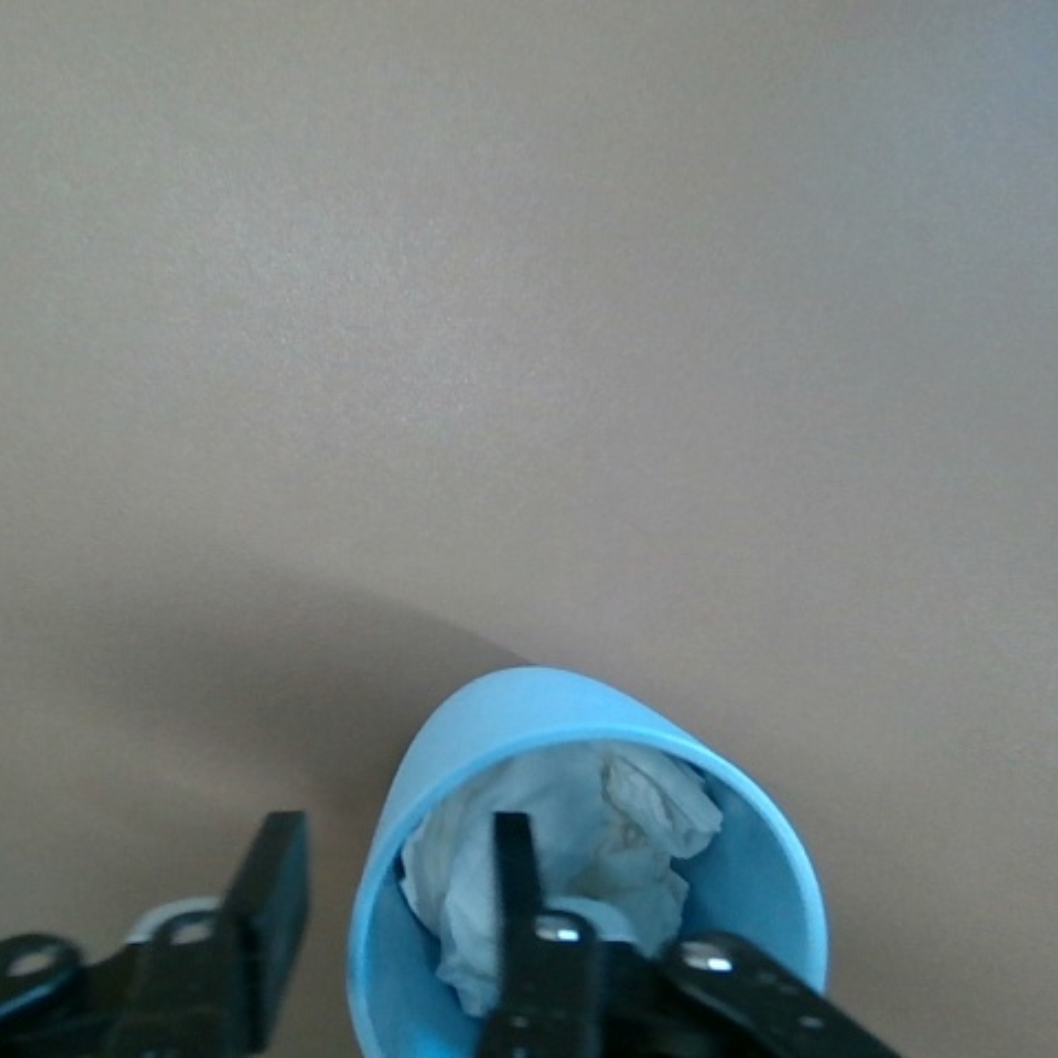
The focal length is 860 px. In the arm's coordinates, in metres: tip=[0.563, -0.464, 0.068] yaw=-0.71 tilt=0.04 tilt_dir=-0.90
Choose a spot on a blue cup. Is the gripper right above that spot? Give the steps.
Blue cup: pixel (754, 882)
Where the gripper would land: (402, 775)
Gap right in the image ≈ 0.070 m
Gap up in the image ≈ -0.006 m
Image right, in the arm's axes = (cos(yaw), sin(yaw)) = (cos(-0.71), sin(-0.71)) = (0.758, -0.652)
Image up, in the arm's axes = (-sin(yaw), cos(yaw)) = (0.652, 0.758)
Move = gap right × image right + gap up × image up = 0.070 × (0.758, -0.652) + (-0.006) × (0.652, 0.758) = (0.049, -0.050) m
Goal = tip + move = (0.563, -0.464) + (0.049, -0.050) = (0.612, -0.514) m
Distance to move = √(0.049² + (-0.050)²) = 0.070 m
Lined up (within 0.02 m)? 0.070 ≥ 0.02, so no
